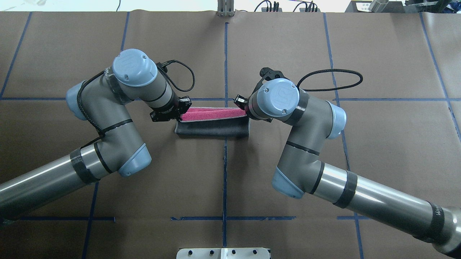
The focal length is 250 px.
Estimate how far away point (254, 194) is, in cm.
78.4
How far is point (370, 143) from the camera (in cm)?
84.2
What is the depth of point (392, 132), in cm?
85.8
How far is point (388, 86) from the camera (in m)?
0.924
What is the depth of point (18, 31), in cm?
98.8
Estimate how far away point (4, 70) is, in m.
0.931
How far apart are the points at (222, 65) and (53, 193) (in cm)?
65.9
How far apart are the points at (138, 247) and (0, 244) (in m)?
0.390
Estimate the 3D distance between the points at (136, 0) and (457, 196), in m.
1.476
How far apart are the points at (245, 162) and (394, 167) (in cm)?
48.5
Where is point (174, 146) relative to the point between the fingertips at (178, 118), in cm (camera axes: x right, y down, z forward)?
-1.7, 9.2, 1.5
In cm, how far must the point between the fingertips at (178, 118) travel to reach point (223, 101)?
17.5
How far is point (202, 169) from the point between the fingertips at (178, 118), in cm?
18.4
